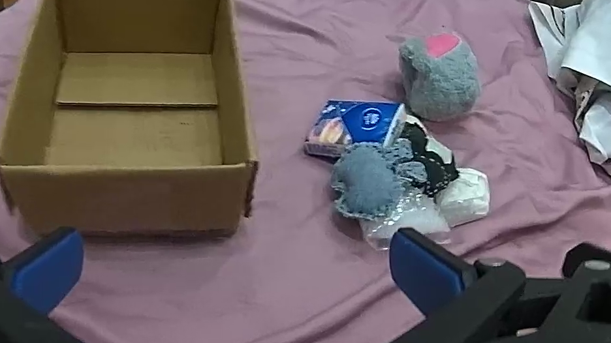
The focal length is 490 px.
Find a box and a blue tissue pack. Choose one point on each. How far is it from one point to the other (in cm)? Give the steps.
Box: pixel (125, 124), depth ≈ 39.9 cm
Blue tissue pack: pixel (346, 121), depth ≈ 38.6 cm
Gap across the image ≈ 18.2 cm
Depth gap = 39.9 − 38.6 = 1.3 cm
Straight-line distance = √(gap across the image² + depth gap²) = √(18.2² + 1.3²) = 18.2 cm
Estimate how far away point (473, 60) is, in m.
0.398
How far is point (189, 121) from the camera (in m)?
0.408
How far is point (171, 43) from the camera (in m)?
0.445
